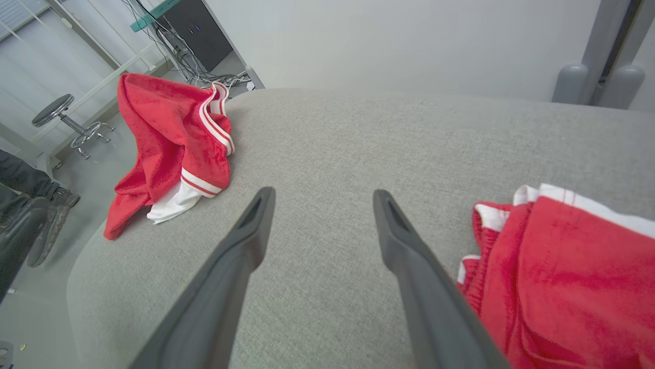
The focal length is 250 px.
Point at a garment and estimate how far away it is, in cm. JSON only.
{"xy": [171, 110], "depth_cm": 30.9}
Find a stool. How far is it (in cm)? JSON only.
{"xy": [53, 110], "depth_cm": 173.6}
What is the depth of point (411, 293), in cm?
6.8
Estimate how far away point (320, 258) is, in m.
0.209
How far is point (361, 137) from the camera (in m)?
0.291
